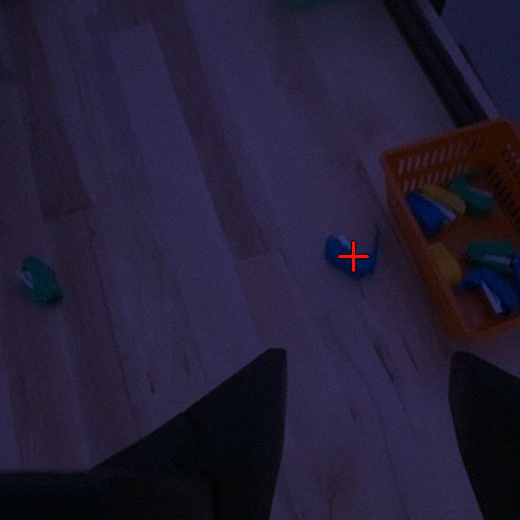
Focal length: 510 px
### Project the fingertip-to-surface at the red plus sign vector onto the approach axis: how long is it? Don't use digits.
twenty-seven centimetres

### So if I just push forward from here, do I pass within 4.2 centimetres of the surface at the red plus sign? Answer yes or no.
no

